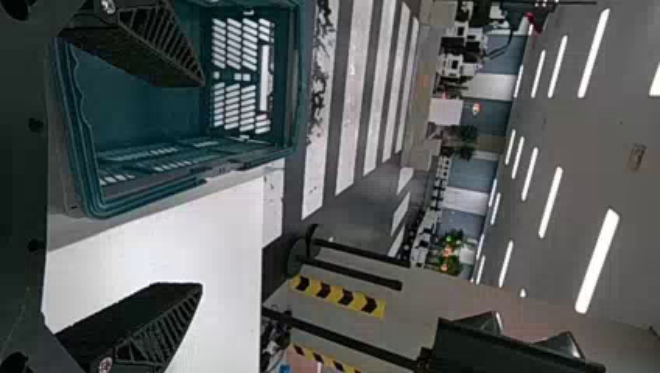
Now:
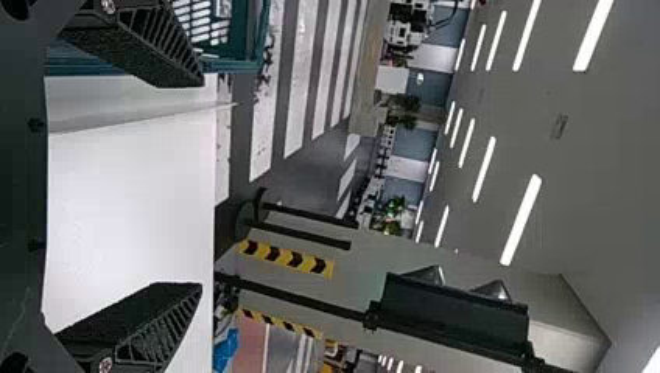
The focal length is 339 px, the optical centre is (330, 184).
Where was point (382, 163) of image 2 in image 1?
[437, 195]
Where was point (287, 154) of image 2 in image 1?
[338, 191]
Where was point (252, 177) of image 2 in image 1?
[305, 215]
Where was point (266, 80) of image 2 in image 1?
[318, 122]
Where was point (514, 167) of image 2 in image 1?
[585, 200]
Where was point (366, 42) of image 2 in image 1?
[417, 77]
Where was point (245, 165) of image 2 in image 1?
[297, 203]
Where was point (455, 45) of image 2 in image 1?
[513, 72]
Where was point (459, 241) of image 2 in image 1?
[527, 280]
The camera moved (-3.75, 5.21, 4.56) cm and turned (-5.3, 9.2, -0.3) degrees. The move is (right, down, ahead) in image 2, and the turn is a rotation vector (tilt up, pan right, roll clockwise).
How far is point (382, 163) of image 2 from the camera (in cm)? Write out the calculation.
Match in image 1: (437, 195)
Lens distortion: small
Corrected for the turn = (437, 195) rotated by (5.3, -9.2, 0.3) degrees = (380, 164)
Parallax in x = 380 - 382 = -2 px, too small to triangulate
Estimated depth ≈ 1540.6 cm
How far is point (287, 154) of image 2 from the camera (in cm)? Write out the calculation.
Match in image 1: (338, 191)
Lens distortion: small
Corrected for the turn = (338, 191) rotated by (5.3, -9.2, 0.3) degrees = (283, 159)
Parallax in y = 159 - 154 = 5 px, too small to triangulate
Estimated depth ≈ 341.9 cm
